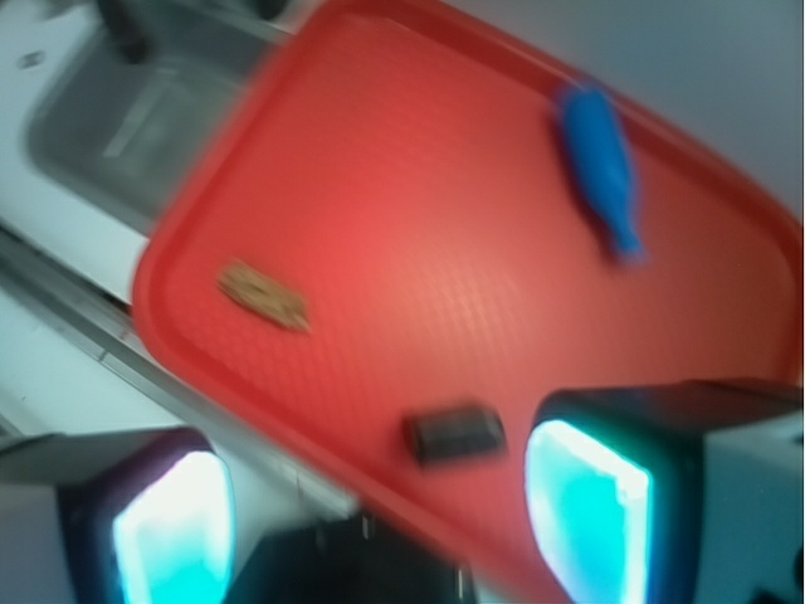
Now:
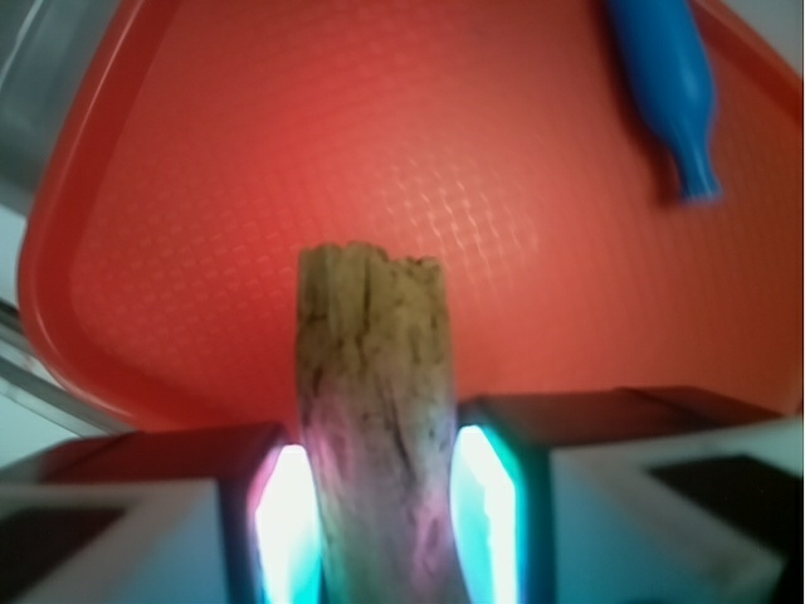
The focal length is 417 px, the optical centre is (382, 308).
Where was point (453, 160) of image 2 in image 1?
[456, 221]
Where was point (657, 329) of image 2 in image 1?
[604, 351]
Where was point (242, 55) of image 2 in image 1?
[322, 145]
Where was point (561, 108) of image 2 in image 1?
[531, 194]
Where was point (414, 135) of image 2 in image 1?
[431, 204]
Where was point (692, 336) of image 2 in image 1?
[632, 359]
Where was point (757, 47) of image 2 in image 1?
[677, 155]
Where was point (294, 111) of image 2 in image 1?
[353, 182]
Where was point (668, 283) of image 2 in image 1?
[611, 317]
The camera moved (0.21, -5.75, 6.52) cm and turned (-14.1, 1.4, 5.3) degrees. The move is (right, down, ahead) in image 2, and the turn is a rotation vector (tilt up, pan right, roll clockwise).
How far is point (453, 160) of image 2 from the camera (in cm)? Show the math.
Match in image 1: (456, 221)
Lens distortion: small
Corrected for the turn = (456, 221) rotated by (14.1, -1.4, -5.3) degrees = (438, 100)
Parallax in y = 100 - 160 = -60 px
Pixels from centre = 100 - 308 = -208 px
Depth = (focal length * move down - pixels from centre * move ahead) / parallax = (417 * (-5.75) - (-208) * 6.52) / (-60) = (-2397.75 - (-1356.16)) / (-60) = -1041.59 / (-60) = 17.4 cm
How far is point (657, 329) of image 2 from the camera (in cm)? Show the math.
Match in image 1: (604, 351)
Lens distortion: too large to triangulate
Estimated depth: about 18.5 cm
